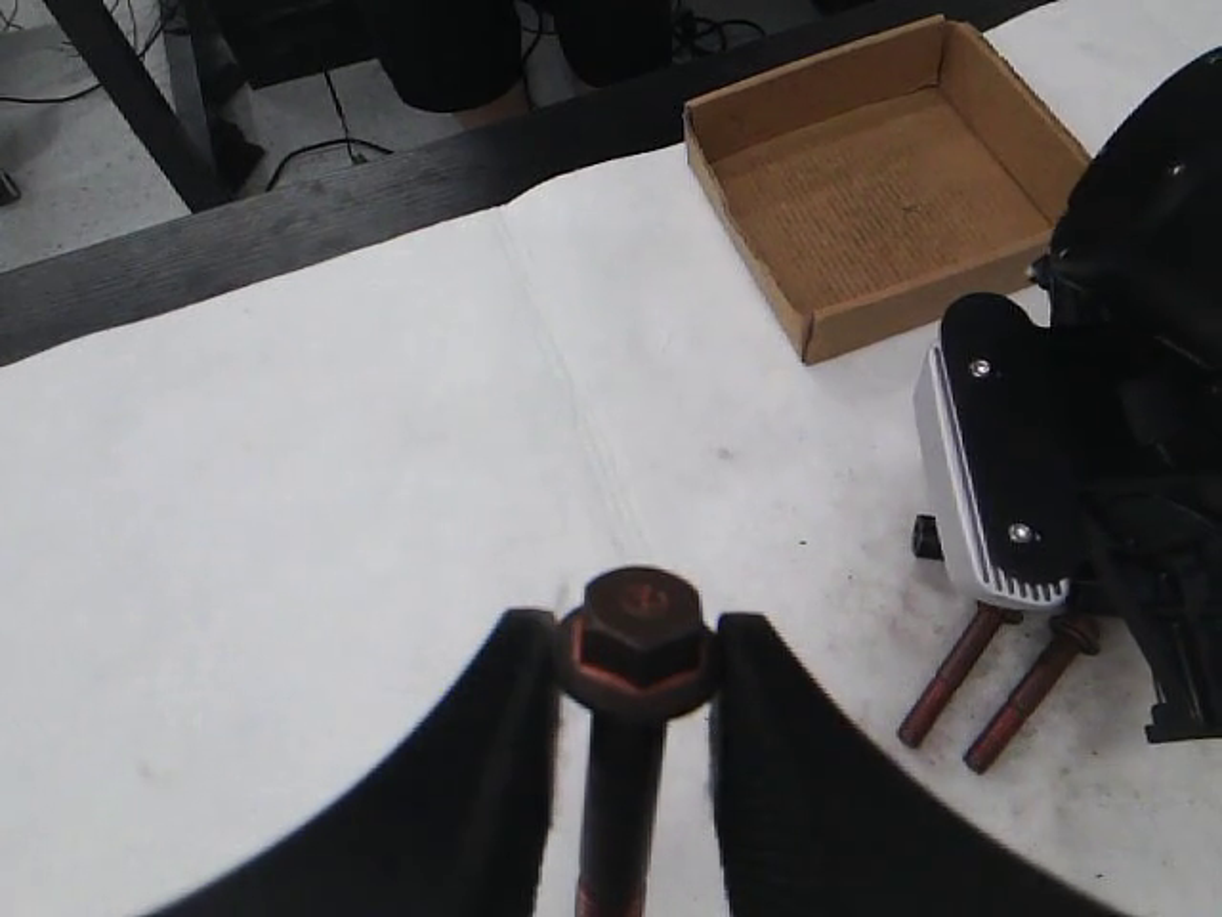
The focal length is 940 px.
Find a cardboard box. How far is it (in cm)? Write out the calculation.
Location: (883, 182)
Edges: (733, 240), (1056, 118)
Span in pixels = √((1056 - 733)² + (240 - 118)²) = 345 px
Physical span ≈ 16.8 cm
Depth = focal length · physical span / span in pixels = 940 · 16.8 / 345 = 45.8 cm
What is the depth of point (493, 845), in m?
0.072
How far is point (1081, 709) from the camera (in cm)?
35.8
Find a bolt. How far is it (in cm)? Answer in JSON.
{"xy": [634, 648], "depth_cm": 10.2}
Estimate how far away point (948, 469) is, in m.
0.245
